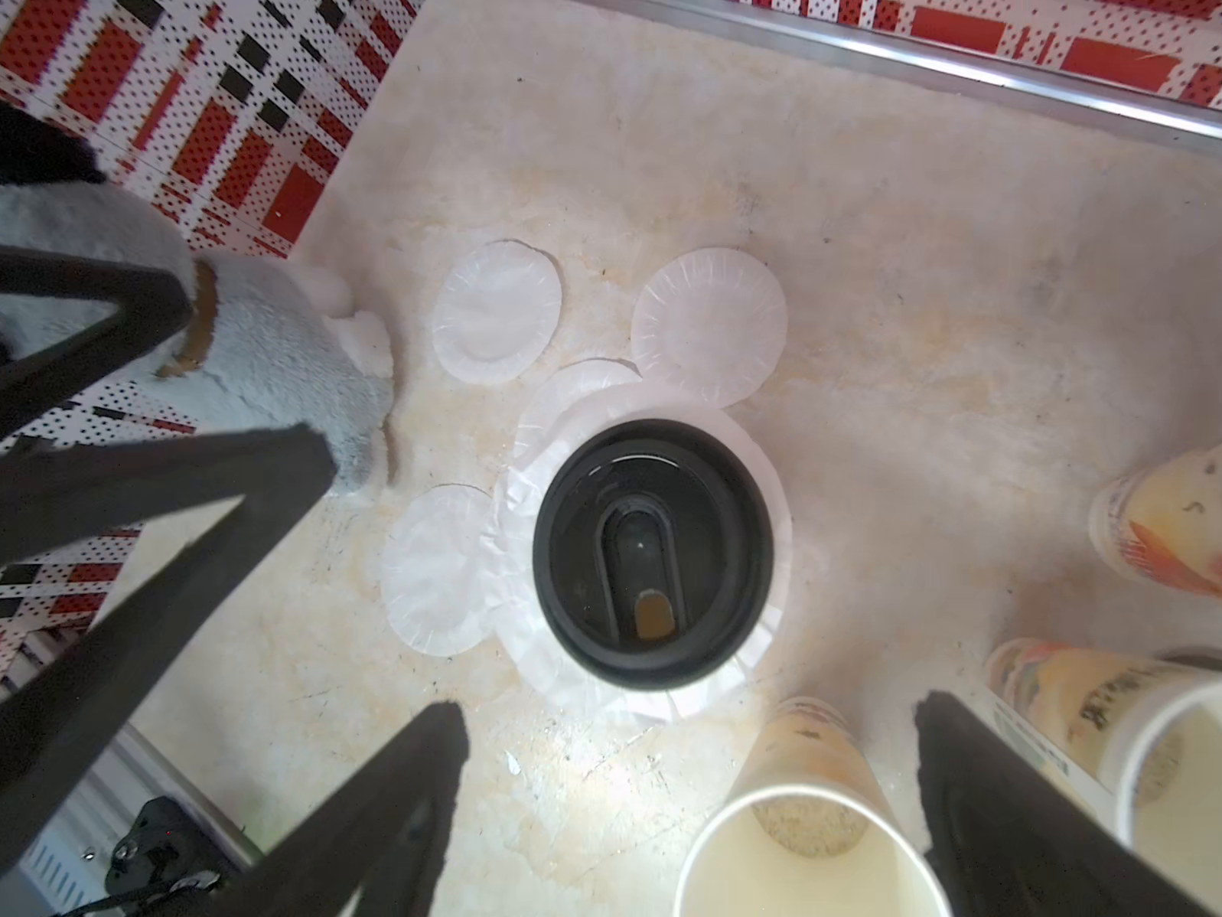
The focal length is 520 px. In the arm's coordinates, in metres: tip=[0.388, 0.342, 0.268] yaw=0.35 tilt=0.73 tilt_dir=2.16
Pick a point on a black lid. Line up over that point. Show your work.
Black lid: at (651, 551)
Where the gripper would land: (738, 671)
Gap right in the picture ≈ -0.028 m
Gap up in the picture ≈ 0.038 m
Picture right, in the arm's axes = (cos(yaw), sin(yaw)) = (cos(0.35), sin(0.35)) = (0.939, 0.343)
Picture up, in the arm's axes = (-sin(yaw), cos(yaw)) = (-0.343, 0.939)
Move = gap right × picture right + gap up × picture up = -0.028 × (0.939, 0.343) + 0.038 × (-0.343, 0.939) = (-0.039, 0.026) m
Target = tip + move = (0.388, 0.342) + (-0.039, 0.026) = (0.349, 0.368) m
Distance to move = √((-0.039)² + 0.026²) = 0.047 m
Already lined up (within 0.02 m)? 0.047 ≥ 0.02, so no
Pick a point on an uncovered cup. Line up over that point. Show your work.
Uncovered cup: at (804, 848)
Where the gripper would land: (738, 671)
Gap right in the picture ≈ 0.020 m
Gap up in the picture ≈ -0.098 m
Picture right, in the arm's axes = (cos(yaw), sin(yaw)) = (cos(0.35), sin(0.35)) = (0.939, 0.343)
Picture up, in the arm's axes = (-sin(yaw), cos(yaw)) = (-0.343, 0.939)
Move = gap right × picture right + gap up × picture up = 0.020 × (0.939, 0.343) + (-0.098) × (-0.343, 0.939) = (0.052, -0.085) m
Target = tip + move = (0.388, 0.342) + (0.052, -0.085) = (0.440, 0.257) m
Distance to move = √(0.052² + (-0.085)²) = 0.100 m
Already lined up (within 0.02 m)? 0.100 ≥ 0.02, so no
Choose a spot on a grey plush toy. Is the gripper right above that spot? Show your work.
Grey plush toy: at (274, 360)
Where the gripper would land: (738, 671)
Gap right in the picture ≈ -0.322 m
Gap up in the picture ≈ 0.163 m
Picture right, in the arm's axes = (cos(yaw), sin(yaw)) = (cos(0.35), sin(0.35)) = (0.939, 0.343)
Picture up, in the arm's axes = (-sin(yaw), cos(yaw)) = (-0.343, 0.939)
Move = gap right × picture right + gap up × picture up = -0.322 × (0.939, 0.343) + 0.163 × (-0.343, 0.939) = (-0.358, 0.043) m
Target = tip + move = (0.388, 0.342) + (-0.358, 0.043) = (0.030, 0.385) m
Distance to move = √((-0.358)² + 0.043²) = 0.361 m
Lined up (within 0.02 m)? 0.361 ≥ 0.02, so no
